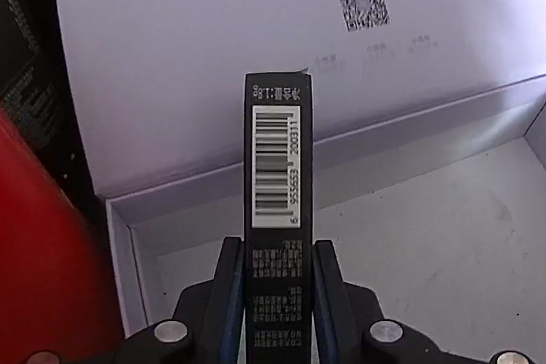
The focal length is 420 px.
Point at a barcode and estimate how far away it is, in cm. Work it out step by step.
Location: (276, 125)
Edge pixels: (276, 106), (276, 227)
Span in the image = 227 - 106 = 121 px
True span ≈ 3.2 cm
Depth = focal length * true span / span in the image = 420 * 3.2 / 121 = 11.1 cm
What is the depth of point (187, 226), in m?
0.165
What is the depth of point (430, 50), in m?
0.154
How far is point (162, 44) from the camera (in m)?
0.138
